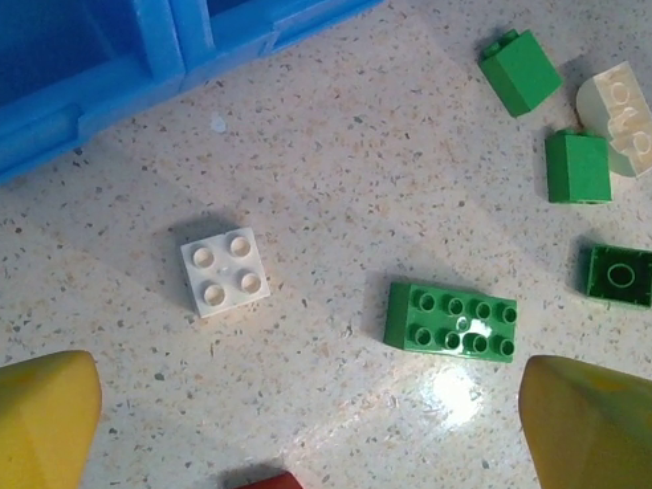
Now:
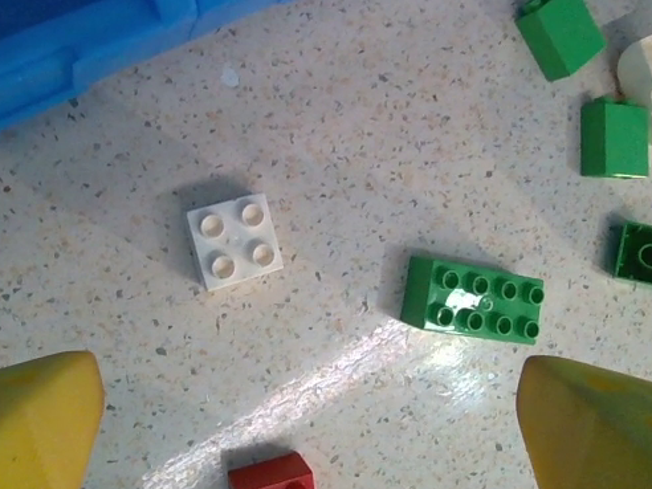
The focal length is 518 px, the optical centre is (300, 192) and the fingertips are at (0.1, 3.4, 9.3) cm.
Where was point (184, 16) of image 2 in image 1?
[174, 74]
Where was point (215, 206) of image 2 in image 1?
[206, 239]
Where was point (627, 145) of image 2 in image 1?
[589, 172]
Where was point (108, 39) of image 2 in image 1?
[108, 95]
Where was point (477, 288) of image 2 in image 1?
[453, 309]
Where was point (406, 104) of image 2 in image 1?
[380, 142]
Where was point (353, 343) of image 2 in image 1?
[339, 366]
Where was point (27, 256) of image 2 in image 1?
[35, 290]
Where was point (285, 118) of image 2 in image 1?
[269, 159]
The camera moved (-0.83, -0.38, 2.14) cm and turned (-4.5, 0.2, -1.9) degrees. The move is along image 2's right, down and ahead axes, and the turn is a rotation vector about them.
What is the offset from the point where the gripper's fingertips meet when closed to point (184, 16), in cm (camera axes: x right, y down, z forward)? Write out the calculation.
Match in image 1: (174, 74)
Lens distortion: small
With the camera's turn undone = (174, 74) rotated by (4.5, -0.2, 1.9) degrees = (174, 26)
Parallax in x = 174 - 184 = -10 px
Pixels from centre = 174 - 300 = -126 px
Depth = (focal length * move right - pixels from centre * move ahead) / parallax = (518 * (-0.83) - (-126) * 2.14) / (-10) = (-429.94 - (-269.64)) / (-10) = -160.3 / (-10) = 16.0 cm
Right of the camera = (x - centre x) * depth / focal length = (184 - 300) * 16.0 / 518 = -3.6 cm
Down from the camera = (y - centre y) * depth / focal length = (16 - 192) * 16.0 / 518 = -5.4 cm
From the fingertips = (right, down, depth) - fingertips = (-3.6, -5.4, 16.0) - (0.1, 3.4, 9.3) = (-3.7, -8.8, 6.7) cm
Between the fingers? no
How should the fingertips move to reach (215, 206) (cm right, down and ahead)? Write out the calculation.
Match in image 1: (206, 239)
Lens distortion: small
With the camera's turn undone = (206, 239) rotated by (4.5, -0.2, 1.9) degrees = (204, 195)
Parallax in x = 204 - 215 = -11 px
Pixels from centre = 204 - 300 = -96 px
Depth = (focal length * move right - pixels from centre * move ahead) / parallax = (518 * (-0.83) - (-96) * 2.14) / (-11) = (-429.94 - (-205.44)) / (-11) = -224.5 / (-11) = 20.4 cm
Right of the camera = (x - centre x) * depth / focal length = (215 - 300) * 20.4 / 518 = -3.3 cm
Down from the camera = (y - centre y) * depth / focal length = (206 - 192) * 20.4 / 518 = 0.6 cm
From the fingertips = (right, down, depth) - fingertips = (-3.3, 0.6, 20.4) - (0.1, 3.4, 9.3) = (-3.4, -2.8, 11.1) cm
Between the fingers? no
